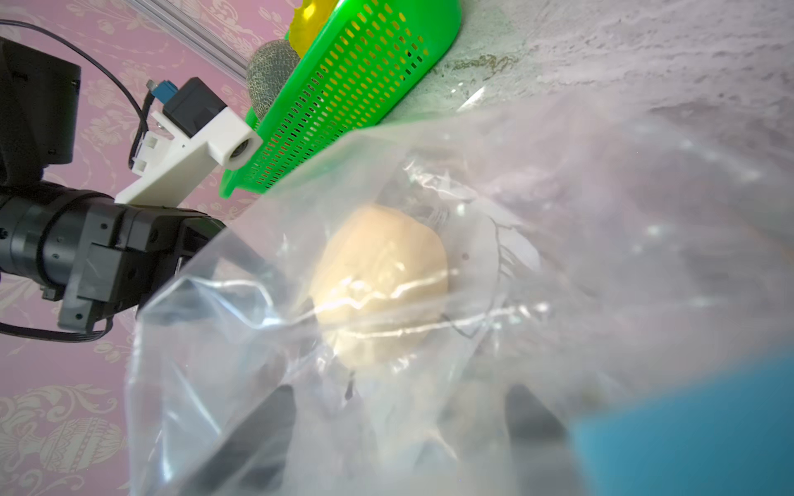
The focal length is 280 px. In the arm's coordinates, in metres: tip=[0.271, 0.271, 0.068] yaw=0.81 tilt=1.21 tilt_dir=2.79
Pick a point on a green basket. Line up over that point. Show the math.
Green basket: at (381, 42)
Spot straight below the gripper: (489, 410)
Gap right in the picture ≈ -0.016 m
Gap up in the picture ≈ 0.251 m
Picture right, in the arm's axes = (cos(yaw), sin(yaw)) = (cos(0.81), sin(0.81)) = (0.689, 0.724)
Picture up, in the arm's axes = (-sin(yaw), cos(yaw)) = (-0.724, 0.689)
Move = gap right × picture right + gap up × picture up = -0.016 × (0.689, 0.724) + 0.251 × (-0.724, 0.689) = (-0.193, 0.161) m
Target = tip + move = (0.271, 0.271) + (-0.193, 0.161) = (0.078, 0.432) m
Distance to move = √((-0.193)² + 0.161²) = 0.251 m
Lined up to begin with (within 0.02 m)? 0.251 ≥ 0.02, so no
